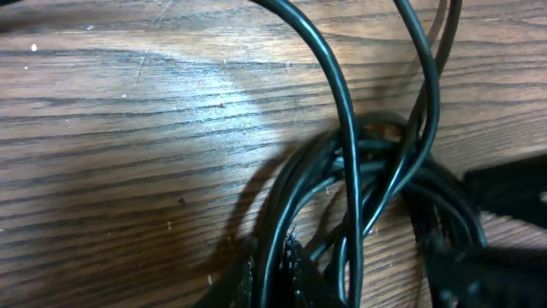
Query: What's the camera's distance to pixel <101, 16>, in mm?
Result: 86 mm.
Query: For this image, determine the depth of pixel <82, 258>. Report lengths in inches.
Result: 3.2 in.
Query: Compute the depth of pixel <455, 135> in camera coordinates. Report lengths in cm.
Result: 13.4 cm.
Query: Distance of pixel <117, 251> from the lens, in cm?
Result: 8.4 cm.
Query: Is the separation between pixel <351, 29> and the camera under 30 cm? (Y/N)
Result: Y.
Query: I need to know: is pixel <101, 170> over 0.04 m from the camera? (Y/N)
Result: Y.
